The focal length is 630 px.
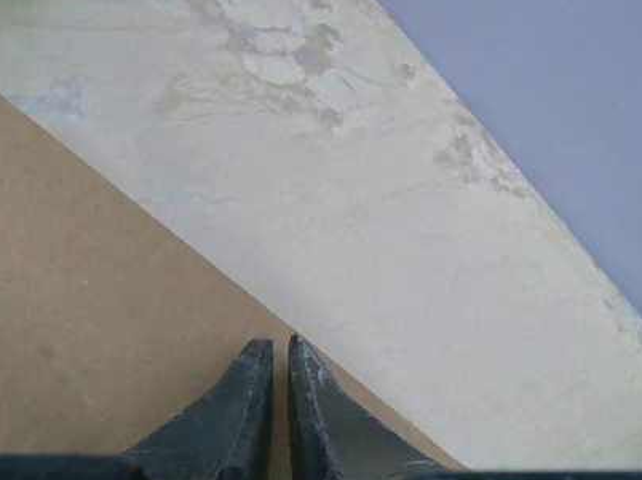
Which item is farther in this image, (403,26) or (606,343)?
(403,26)

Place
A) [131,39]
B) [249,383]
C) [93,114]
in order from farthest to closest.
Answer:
[131,39]
[93,114]
[249,383]

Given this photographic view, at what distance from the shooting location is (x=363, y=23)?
473 millimetres

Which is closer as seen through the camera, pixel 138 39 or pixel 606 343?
pixel 138 39

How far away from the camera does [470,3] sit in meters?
0.444

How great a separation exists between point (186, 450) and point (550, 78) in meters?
0.413

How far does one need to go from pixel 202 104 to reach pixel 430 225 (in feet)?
0.552

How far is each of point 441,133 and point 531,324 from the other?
0.484ft

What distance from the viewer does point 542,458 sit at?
391 mm

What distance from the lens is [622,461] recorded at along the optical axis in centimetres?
41.4

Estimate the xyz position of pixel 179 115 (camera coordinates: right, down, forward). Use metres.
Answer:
(-0.087, -0.076, 0.385)

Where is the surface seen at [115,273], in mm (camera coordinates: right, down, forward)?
(-50, 8, 151)

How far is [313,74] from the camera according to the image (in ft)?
1.433

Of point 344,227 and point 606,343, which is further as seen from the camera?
point 606,343

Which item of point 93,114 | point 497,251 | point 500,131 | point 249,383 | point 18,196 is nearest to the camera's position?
point 249,383

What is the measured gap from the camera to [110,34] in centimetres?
38.8

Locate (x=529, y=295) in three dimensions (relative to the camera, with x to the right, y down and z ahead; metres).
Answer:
(0.141, 0.038, 0.436)

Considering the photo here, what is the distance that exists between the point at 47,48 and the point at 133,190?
0.338 feet

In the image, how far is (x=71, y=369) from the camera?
0.136 m

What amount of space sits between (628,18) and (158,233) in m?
0.336

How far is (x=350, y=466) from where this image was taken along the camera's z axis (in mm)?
76

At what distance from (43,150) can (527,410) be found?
34.2 cm

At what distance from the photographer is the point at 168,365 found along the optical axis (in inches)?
5.75
